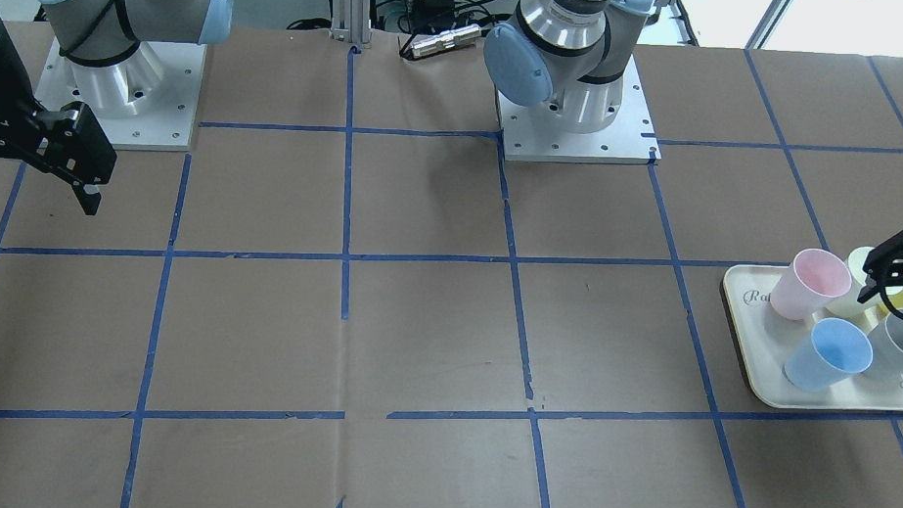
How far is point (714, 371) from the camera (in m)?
0.906
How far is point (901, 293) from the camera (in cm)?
90.9
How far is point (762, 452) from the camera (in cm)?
85.7
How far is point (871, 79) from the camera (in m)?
1.209
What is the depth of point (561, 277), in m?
0.971
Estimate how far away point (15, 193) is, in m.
0.997
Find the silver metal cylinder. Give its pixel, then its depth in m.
(422, 47), 1.167 m
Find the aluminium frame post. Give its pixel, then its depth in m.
(350, 22), 1.158 m
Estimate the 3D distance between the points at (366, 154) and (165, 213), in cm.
31.6
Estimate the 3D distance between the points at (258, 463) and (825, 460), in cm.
70.5
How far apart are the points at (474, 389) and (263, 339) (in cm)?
28.4
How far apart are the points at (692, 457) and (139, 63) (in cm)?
95.6
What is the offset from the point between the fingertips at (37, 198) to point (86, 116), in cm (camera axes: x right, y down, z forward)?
7.4, -4.6, -7.4
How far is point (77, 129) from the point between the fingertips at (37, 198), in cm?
11.8
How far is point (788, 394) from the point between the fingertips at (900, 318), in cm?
18.0
